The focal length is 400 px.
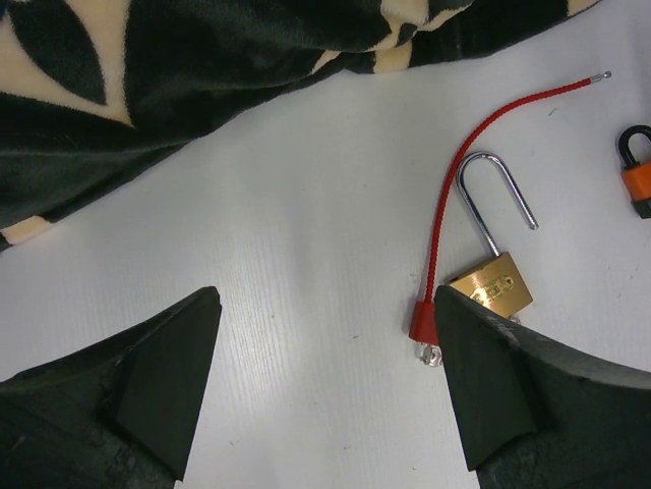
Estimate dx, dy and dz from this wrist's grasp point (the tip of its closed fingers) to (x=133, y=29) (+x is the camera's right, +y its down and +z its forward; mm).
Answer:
(-88, -117, 30)

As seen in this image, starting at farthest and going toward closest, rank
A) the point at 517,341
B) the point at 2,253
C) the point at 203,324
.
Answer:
1. the point at 2,253
2. the point at 203,324
3. the point at 517,341

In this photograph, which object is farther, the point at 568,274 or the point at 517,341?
the point at 568,274

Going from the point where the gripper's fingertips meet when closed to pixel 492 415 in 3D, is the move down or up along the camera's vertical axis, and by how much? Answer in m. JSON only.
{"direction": "down", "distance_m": 0.023}

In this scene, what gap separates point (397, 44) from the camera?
0.869 ft

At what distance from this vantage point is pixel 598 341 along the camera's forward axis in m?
0.325

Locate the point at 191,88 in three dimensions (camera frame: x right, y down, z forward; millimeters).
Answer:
(-80, -88, 224)

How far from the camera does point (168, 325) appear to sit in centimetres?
10.4

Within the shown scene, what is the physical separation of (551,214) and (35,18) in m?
0.349

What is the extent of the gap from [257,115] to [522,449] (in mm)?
293

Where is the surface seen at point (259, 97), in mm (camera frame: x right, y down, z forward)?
(-49, -99, 269)

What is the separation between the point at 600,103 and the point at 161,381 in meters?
0.378

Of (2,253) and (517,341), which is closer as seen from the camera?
(517,341)

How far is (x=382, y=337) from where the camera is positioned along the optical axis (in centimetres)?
32.1

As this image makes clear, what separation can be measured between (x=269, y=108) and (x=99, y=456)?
28.5 centimetres

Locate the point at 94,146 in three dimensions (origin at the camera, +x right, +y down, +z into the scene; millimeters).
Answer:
(-127, -52, 210)

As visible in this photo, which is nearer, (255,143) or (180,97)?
(180,97)

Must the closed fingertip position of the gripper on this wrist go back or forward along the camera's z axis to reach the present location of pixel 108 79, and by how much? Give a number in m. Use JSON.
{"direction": "forward", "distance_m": 0.043}

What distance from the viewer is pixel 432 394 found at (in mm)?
322

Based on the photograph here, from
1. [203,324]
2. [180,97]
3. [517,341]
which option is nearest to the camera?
[517,341]

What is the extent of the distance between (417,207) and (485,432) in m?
0.235

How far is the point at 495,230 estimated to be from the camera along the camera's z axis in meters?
0.322

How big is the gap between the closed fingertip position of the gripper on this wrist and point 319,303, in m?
0.172

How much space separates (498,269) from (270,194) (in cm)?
18.9

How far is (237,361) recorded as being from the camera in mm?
318

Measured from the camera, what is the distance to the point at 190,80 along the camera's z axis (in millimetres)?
217

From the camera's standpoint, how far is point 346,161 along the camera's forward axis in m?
0.319
